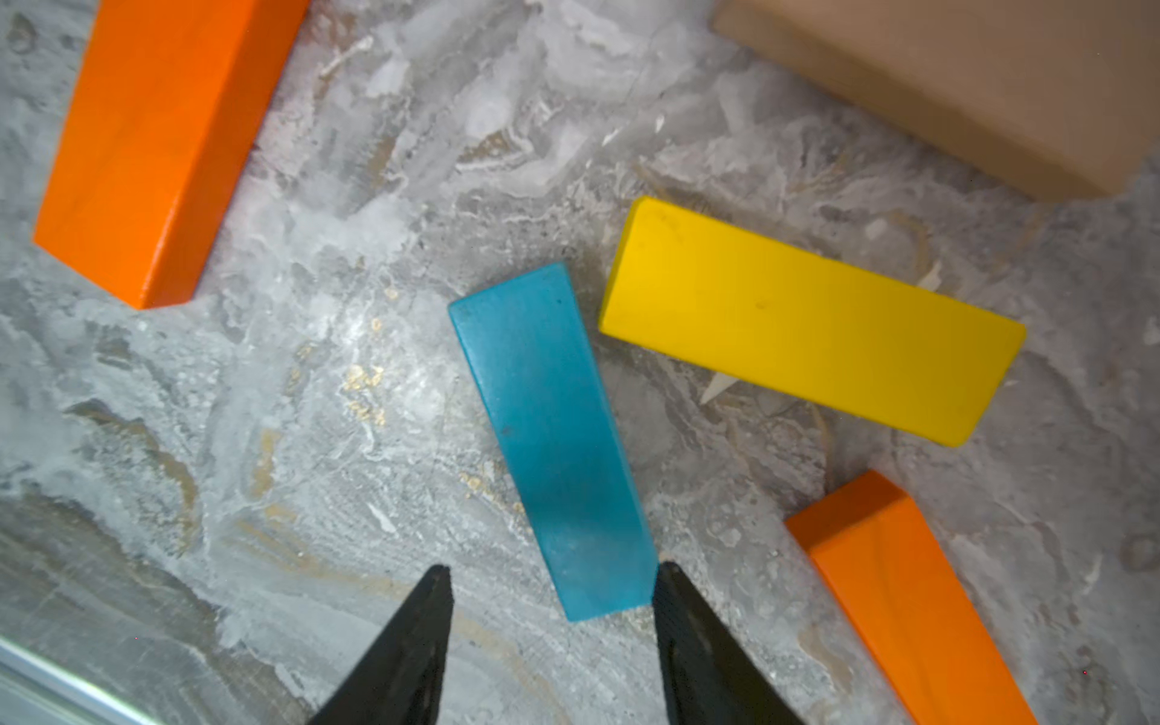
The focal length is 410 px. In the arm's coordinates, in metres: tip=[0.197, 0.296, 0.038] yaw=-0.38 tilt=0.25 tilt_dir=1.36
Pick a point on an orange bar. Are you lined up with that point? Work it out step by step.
Orange bar: at (864, 534)
Spot straight below the gripper: (561, 555)
Offset right in the image ≈ 0.079 m
Offset up in the image ≈ 0.006 m
Image right, in the arm's axes = (cos(yaw), sin(yaw)) = (cos(-0.38), sin(-0.38)) = (0.929, -0.371)
Image up, in the arm's axes = (-sin(yaw), cos(yaw)) = (0.371, 0.929)
Move = offset right * image right + offset up * image up = 0.079 * (0.929, -0.371) + 0.006 * (0.371, 0.929) = (0.076, -0.024) m
New position = tip + move = (0.197, 0.296) + (0.076, -0.024) = (0.273, 0.272) m
Distance to move = sqrt(0.076^2 + (-0.024)^2) = 0.080 m
Lined up (within 0.02 m)? 0.080 >= 0.02, so no
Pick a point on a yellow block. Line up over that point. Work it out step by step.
Yellow block: at (722, 298)
Spot straight below the gripper: (561, 555)
Offset right in the image ≈ 0.035 m
Offset up in the image ≈ 0.063 m
Image right, in the arm's axes = (cos(yaw), sin(yaw)) = (cos(-0.38), sin(-0.38)) = (0.929, -0.371)
Image up, in the arm's axes = (-sin(yaw), cos(yaw)) = (0.371, 0.929)
Move = offset right * image right + offset up * image up = 0.035 * (0.929, -0.371) + 0.063 * (0.371, 0.929) = (0.056, 0.046) m
New position = tip + move = (0.197, 0.296) + (0.056, 0.046) = (0.253, 0.342) m
Distance to move = sqrt(0.056^2 + 0.046^2) = 0.072 m
Lined up to begin with (within 0.02 m)? 0.072 >= 0.02, so no
